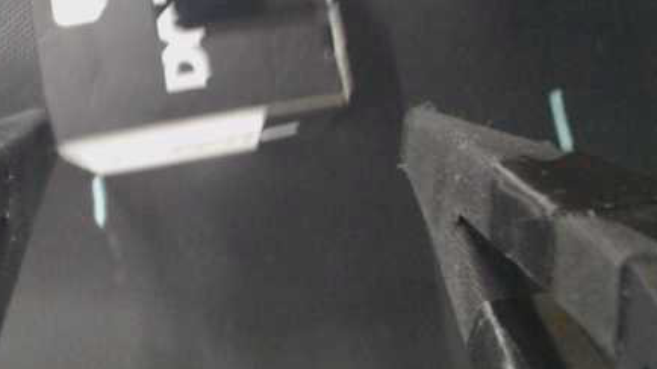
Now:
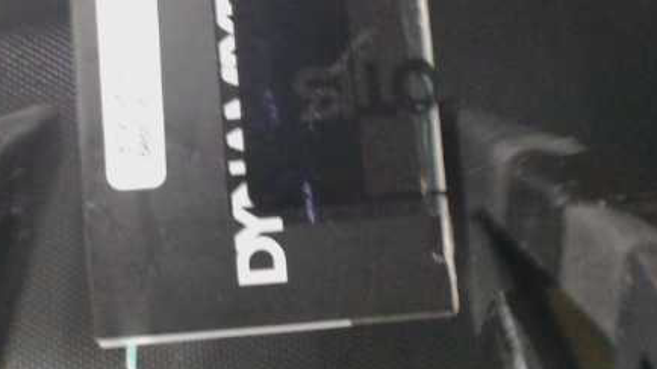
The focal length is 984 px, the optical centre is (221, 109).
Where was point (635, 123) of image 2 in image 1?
out of view
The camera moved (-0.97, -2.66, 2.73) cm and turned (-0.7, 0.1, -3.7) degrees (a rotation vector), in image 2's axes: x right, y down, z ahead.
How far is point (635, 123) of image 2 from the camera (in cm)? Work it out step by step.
In image 1: out of view, so can't triangulate
Estimated depth ≈ 18.3 cm
